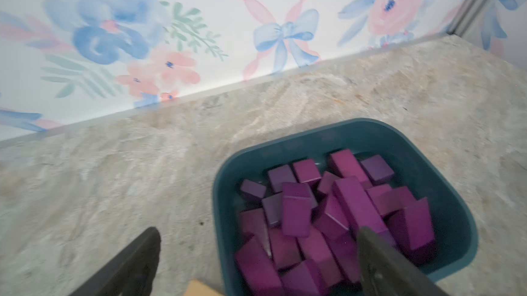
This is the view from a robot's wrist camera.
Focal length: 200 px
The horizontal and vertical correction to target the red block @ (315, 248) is 61 mm right and 132 mm down.
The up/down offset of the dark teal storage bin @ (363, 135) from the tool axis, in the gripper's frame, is 61 mm down.
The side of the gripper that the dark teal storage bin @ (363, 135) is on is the right.
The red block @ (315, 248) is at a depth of 223 mm.
